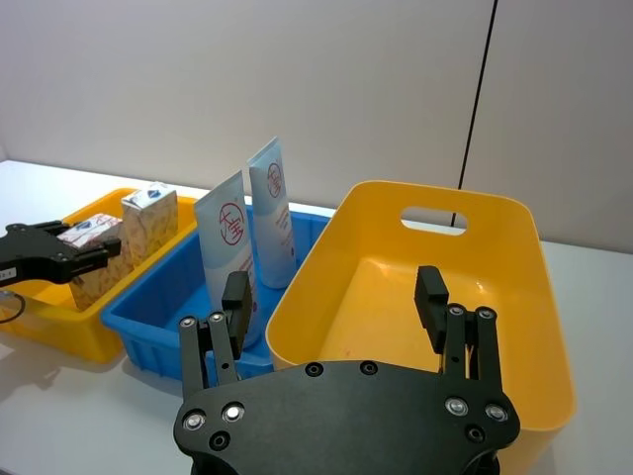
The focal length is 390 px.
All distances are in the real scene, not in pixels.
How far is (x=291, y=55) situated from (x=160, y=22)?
218mm

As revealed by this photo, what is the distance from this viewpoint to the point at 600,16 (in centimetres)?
44.5

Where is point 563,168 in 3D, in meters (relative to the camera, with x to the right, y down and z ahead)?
(0.343, -0.094, 0.539)

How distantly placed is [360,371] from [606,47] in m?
0.541

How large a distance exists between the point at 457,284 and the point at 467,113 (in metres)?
0.247

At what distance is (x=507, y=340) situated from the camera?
354 millimetres

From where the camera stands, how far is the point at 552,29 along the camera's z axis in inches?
18.25

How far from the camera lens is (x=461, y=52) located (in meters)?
0.504

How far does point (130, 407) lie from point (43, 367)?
11.0 centimetres

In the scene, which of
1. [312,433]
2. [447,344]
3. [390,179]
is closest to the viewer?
[312,433]

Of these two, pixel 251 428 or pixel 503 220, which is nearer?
pixel 251 428

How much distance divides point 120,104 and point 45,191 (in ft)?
0.698

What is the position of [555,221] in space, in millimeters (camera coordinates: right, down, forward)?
(357, -22, 580)

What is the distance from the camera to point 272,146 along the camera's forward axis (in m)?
0.408

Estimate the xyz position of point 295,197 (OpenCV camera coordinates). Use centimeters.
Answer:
(-4.0, -6.7, 68.7)

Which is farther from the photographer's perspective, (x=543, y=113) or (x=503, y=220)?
(x=543, y=113)

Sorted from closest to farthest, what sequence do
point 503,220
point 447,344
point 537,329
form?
point 447,344
point 537,329
point 503,220

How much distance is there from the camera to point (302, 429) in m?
0.105

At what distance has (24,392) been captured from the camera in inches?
13.79

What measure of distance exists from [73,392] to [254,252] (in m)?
0.237

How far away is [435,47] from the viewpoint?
20.06 inches

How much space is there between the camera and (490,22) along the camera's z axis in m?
0.479

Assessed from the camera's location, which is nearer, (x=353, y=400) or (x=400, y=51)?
(x=353, y=400)
